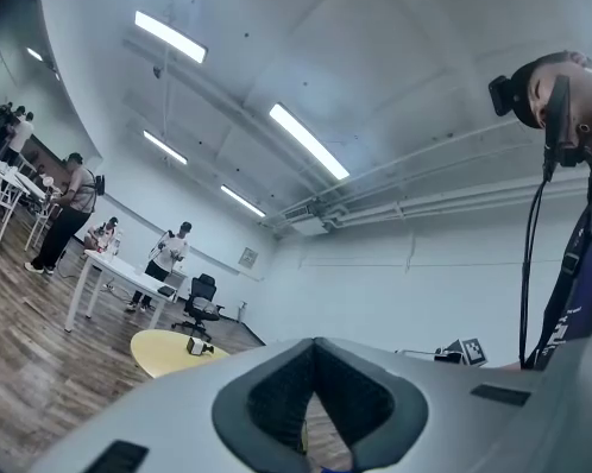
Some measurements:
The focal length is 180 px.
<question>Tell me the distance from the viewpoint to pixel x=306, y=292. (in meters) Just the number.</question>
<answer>3.88</answer>
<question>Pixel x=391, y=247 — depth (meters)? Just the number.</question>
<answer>2.78</answer>
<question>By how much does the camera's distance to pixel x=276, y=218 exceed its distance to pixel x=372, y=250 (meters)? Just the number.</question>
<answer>2.56</answer>
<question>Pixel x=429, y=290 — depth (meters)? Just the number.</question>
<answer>1.93</answer>
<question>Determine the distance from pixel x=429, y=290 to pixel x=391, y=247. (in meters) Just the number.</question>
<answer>1.02</answer>
